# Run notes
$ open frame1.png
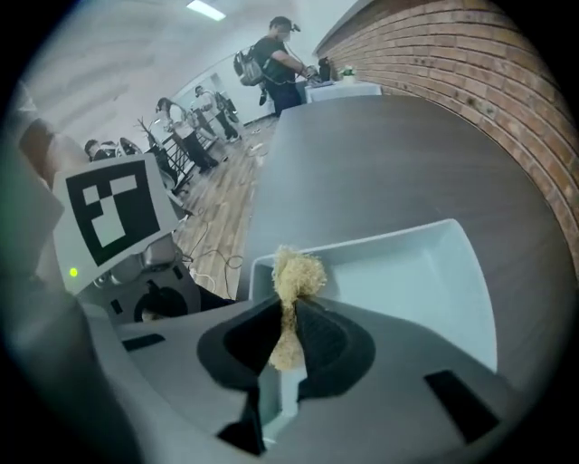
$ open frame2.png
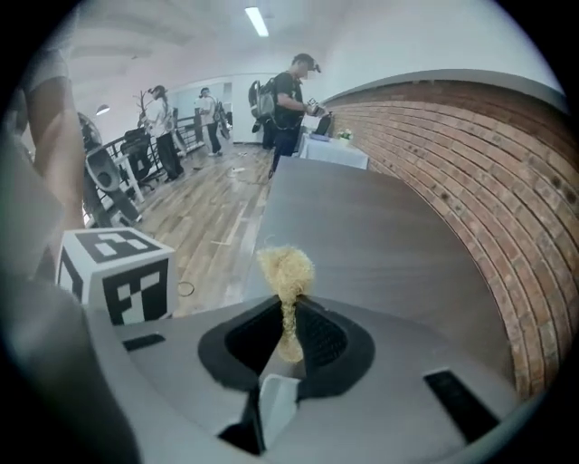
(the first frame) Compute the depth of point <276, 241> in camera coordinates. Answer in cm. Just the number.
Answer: 17.4
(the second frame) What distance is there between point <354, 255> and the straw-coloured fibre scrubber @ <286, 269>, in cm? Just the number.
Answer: 20.9
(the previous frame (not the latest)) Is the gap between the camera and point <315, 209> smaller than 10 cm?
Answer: No
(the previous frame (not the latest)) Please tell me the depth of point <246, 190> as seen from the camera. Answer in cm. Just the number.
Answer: 156.2
